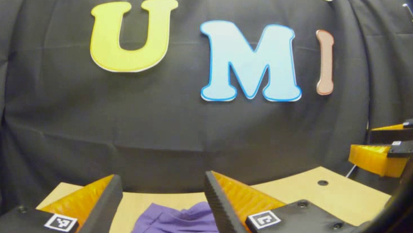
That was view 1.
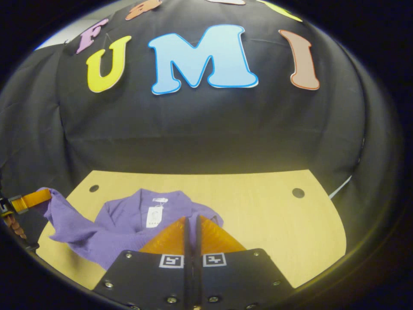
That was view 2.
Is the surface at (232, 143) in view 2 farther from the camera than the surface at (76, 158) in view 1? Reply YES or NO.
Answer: NO
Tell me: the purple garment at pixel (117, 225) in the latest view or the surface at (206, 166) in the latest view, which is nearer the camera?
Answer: the purple garment at pixel (117, 225) in the latest view
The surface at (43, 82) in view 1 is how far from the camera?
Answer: 0.527 meters
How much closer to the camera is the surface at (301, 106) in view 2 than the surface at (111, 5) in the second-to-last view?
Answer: 0.175 meters
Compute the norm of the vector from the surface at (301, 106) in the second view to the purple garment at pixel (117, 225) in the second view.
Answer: 0.741 meters
